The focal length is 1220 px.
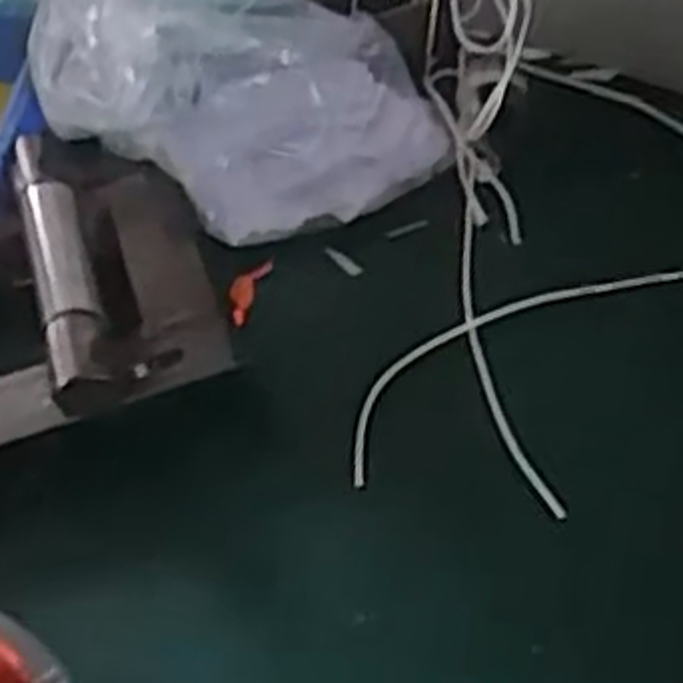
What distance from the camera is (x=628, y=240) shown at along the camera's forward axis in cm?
50.7

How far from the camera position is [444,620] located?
423 mm

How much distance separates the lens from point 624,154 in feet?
1.75

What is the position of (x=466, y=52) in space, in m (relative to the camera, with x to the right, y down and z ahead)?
(0.058, -0.130, 0.568)

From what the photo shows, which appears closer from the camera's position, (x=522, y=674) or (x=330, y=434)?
(x=522, y=674)

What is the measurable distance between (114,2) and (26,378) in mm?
143

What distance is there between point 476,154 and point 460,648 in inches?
8.92

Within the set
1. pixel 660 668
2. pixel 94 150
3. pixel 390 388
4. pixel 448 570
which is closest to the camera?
pixel 660 668

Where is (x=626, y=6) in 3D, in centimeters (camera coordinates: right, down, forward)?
(12.2, -14.2, 52.9)

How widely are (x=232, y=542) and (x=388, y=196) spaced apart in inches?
6.75

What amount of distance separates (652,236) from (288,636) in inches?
8.80

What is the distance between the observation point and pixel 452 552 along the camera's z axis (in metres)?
0.44

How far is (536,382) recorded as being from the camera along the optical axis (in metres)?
0.48

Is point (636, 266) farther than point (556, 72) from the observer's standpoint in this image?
No

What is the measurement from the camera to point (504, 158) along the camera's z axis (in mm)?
542

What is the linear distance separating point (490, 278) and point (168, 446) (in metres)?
0.15

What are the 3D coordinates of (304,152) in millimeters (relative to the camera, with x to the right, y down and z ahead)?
(-15, -79, 531)

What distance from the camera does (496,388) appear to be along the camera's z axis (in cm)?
48.1

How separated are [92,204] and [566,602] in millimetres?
269

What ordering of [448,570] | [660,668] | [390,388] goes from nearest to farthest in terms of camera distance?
[660,668]
[448,570]
[390,388]

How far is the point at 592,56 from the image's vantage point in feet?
1.85

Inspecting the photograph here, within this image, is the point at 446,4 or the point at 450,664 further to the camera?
the point at 446,4

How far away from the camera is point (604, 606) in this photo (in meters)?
0.42
